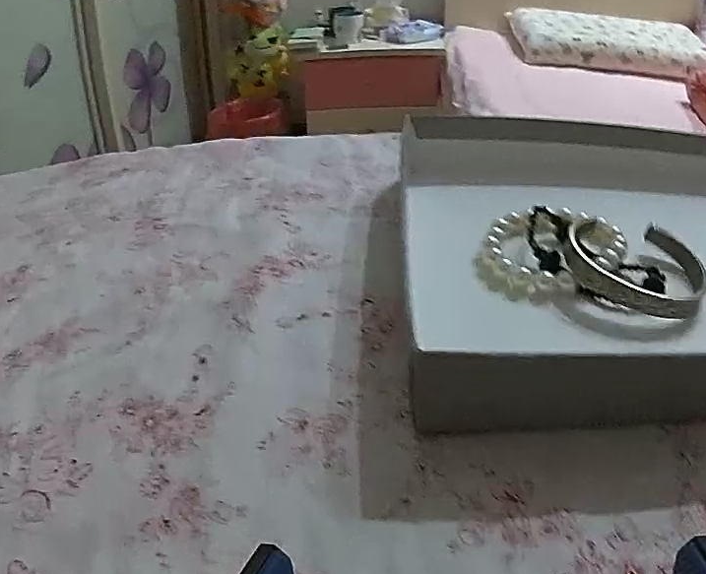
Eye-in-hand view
Q1. Find the real distance, not the image one, between the grey tray at column 704, row 387 and the point at column 498, row 249. Give it in mm.
A1. 116 mm.

Q2. Depth ordering question: the nightstand at column 369, row 77 in front of the silver cuff at column 650, row 298 relative to the camera?
A2. Nope.

Q3. Looking at this photo, what's the depth of the grey tray at column 704, row 387 in mm?
A3. 170 mm.

Q4. How far into the scene is the pink floral cloth at column 94, row 392, counting from the camera in mm?
A4. 222 mm.

Q5. Next: depth of the point at column 226, row 194 minus depth of the point at column 514, row 462. Give it in mm.
A5. 174 mm.

Q6. Verify: the point at column 636, row 29 has smaller depth from the camera than the point at column 325, row 362.
A6. Nope.

Q7. How far away from the viewer does the point at column 125, row 461 sit in mm?
A7. 192 mm.

